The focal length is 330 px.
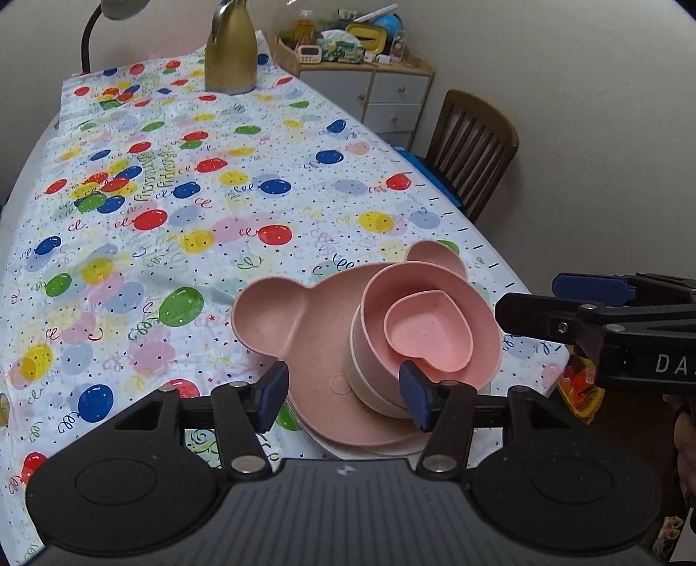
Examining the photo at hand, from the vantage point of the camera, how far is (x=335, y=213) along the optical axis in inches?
17.65

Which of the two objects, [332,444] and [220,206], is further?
[220,206]

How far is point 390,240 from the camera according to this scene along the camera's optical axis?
1.426ft

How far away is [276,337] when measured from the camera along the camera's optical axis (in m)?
0.27

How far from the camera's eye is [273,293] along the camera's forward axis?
0.910 ft

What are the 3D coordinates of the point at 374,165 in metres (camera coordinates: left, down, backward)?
(-0.054, -0.220, -0.544)

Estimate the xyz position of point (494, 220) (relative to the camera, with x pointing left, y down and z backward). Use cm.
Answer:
(-57.7, -26.4, -113.4)

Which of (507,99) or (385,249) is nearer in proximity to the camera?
(385,249)

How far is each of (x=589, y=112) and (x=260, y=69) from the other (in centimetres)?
100.8

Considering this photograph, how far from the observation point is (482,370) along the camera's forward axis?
22.1 centimetres

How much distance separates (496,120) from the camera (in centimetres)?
90.2

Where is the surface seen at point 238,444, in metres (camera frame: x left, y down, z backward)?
(0.025, 0.036, -0.067)

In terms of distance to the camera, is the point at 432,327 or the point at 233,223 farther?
the point at 233,223

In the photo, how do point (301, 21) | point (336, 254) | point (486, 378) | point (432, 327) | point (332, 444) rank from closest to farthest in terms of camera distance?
point (486, 378), point (332, 444), point (432, 327), point (336, 254), point (301, 21)

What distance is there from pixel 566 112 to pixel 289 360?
1.06 metres

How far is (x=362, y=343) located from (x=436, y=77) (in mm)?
1305

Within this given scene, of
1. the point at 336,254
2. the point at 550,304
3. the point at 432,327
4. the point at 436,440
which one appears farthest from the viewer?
the point at 336,254

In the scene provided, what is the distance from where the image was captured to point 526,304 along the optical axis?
0.441 ft

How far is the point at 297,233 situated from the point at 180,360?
0.704 feet

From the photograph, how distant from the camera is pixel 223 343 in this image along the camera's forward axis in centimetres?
30.3

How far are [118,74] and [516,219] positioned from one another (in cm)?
141.2

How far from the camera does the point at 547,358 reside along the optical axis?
0.35m

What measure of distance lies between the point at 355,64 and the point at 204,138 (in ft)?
2.35
